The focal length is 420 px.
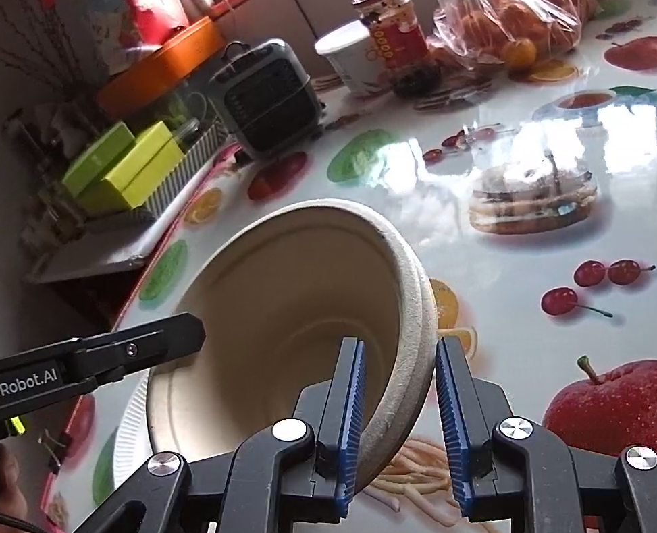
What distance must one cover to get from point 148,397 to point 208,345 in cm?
4.0

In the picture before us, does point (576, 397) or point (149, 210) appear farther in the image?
point (149, 210)

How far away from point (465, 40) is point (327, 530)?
0.480 m

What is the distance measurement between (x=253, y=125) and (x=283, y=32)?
1.240 feet

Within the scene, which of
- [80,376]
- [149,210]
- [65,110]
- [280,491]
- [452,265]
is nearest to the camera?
[280,491]

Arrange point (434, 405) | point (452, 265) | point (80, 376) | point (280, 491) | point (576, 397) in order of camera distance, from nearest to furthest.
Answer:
point (280, 491)
point (80, 376)
point (576, 397)
point (434, 405)
point (452, 265)

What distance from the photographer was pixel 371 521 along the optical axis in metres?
0.178

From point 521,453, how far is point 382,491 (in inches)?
5.58

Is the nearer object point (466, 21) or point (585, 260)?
point (585, 260)

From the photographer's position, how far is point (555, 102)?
0.320m

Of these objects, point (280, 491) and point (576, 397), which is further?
point (576, 397)

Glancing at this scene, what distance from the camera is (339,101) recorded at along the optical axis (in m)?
0.565

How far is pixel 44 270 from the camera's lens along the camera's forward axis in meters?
0.937

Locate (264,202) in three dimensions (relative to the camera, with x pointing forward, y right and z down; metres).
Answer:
(0.457, -0.072, -0.070)

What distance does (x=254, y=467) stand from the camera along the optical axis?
2.83 inches

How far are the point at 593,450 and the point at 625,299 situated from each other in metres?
0.085

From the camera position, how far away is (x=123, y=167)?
61.5 cm

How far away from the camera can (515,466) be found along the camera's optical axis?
0.069 m

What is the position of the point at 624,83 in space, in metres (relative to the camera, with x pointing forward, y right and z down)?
(0.286, 0.270, -0.170)

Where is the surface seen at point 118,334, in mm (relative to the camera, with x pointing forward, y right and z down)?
(155, -87, 29)

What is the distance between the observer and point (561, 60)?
1.198 ft

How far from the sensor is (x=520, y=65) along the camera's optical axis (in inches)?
14.87

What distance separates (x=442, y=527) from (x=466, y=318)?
0.390 feet
